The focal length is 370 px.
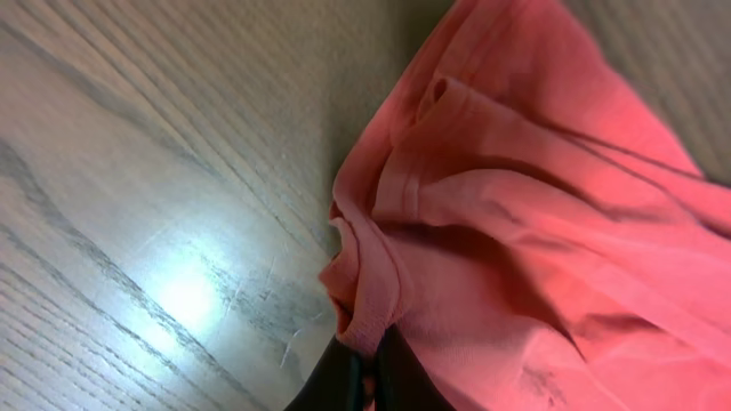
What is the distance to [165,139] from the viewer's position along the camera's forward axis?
0.175 meters

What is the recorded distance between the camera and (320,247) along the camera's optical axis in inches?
7.61

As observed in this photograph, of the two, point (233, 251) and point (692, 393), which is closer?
point (233, 251)

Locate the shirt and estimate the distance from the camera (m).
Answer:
(537, 228), 0.189 m

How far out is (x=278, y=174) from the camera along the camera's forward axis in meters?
0.186

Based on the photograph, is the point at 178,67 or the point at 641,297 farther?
the point at 641,297

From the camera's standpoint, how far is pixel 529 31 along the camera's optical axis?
0.182 meters

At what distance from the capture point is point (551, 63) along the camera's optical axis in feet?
0.610

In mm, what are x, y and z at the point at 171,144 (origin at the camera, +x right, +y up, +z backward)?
(-93, 29, -175)

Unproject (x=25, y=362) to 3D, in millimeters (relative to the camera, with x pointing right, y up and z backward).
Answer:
(-162, -74, -174)

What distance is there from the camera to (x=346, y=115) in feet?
0.619

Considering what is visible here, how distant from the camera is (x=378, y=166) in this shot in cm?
17.8

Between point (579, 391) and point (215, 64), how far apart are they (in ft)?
0.882

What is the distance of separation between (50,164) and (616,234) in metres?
0.282

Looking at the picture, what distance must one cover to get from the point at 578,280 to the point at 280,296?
0.161 m

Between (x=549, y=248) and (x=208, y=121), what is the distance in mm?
184

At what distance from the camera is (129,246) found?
0.580 feet

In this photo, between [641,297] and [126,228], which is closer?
[126,228]
